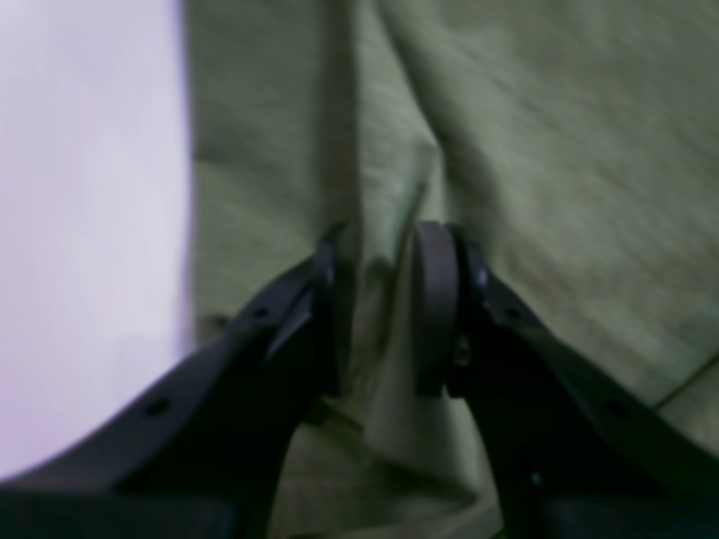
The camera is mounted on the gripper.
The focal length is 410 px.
<question>Which of the point at (500, 242) and the point at (12, 154) is the camera farther from? Format: JSON</question>
<answer>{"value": "point at (12, 154)"}</answer>
<question>Where along the depth axis is the point at (153, 72), counting from the camera, in inches? Round it. Format: JSON</question>
<answer>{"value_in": 6}</answer>
<question>Along the viewing direction, how far away is the point at (216, 162), in inches? Round it. Format: JSON</question>
<answer>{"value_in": 6}</answer>
<question>Checking: how far is the point at (532, 31) from my camera right now, in inches? Round it. Format: JSON</question>
<answer>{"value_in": 6}</answer>
<question>Depth estimate for the point at (298, 37), please. Report lengths in inches. Round it. Format: JSON</question>
<answer>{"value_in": 6}</answer>
<question>Find the distance between the point at (318, 444) and the camera. Report lengths in inches. Round it. Format: JSON</question>
<answer>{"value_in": 5}</answer>
